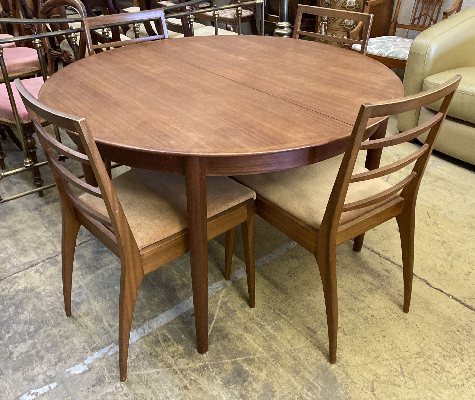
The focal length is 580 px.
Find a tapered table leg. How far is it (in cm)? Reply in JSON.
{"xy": [197, 243], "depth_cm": 166.5}
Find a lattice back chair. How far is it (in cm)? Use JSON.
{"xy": [133, 214], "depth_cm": 169.1}
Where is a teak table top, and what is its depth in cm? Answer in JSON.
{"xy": [221, 95], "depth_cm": 181.8}
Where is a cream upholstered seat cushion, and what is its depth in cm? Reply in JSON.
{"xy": [165, 202], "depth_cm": 173.9}
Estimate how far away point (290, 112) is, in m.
1.698
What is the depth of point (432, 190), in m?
2.617
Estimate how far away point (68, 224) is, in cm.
181.8
